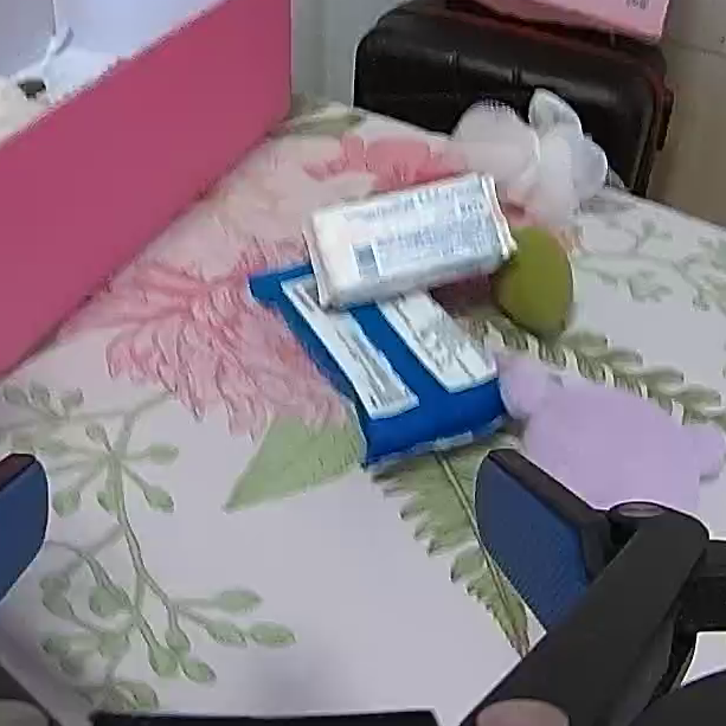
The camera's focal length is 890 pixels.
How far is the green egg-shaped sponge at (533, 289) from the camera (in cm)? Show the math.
Physical span ≈ 4.6 cm
Endpoints: (519, 326), (556, 236)
Apparent span = √((556 − 519)² + (326 − 236)²) = 97 px
Distance = focal length × physical span ÷ apparent span = 890 × 4.6 ÷ 97 = 42.2 cm
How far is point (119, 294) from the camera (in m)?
0.436
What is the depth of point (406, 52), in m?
0.984
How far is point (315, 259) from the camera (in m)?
0.399
